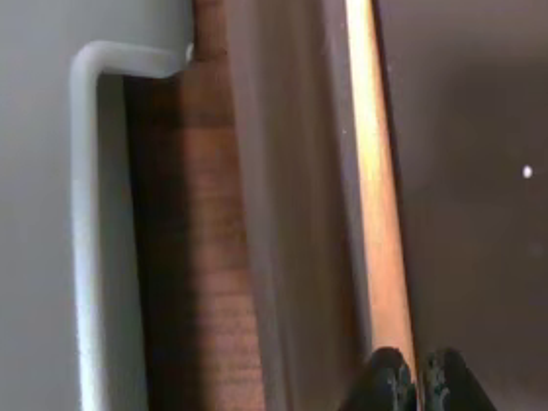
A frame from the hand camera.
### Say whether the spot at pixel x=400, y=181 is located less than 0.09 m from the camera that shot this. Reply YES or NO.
NO

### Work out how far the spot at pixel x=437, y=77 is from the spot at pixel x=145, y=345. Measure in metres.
0.087 m

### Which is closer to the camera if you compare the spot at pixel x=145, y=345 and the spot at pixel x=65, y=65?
The spot at pixel x=65, y=65

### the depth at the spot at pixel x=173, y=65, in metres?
0.138 m

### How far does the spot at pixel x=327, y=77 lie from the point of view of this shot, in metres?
0.128 m

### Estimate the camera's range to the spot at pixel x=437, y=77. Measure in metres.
0.118 m

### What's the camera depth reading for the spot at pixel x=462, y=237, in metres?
0.116 m

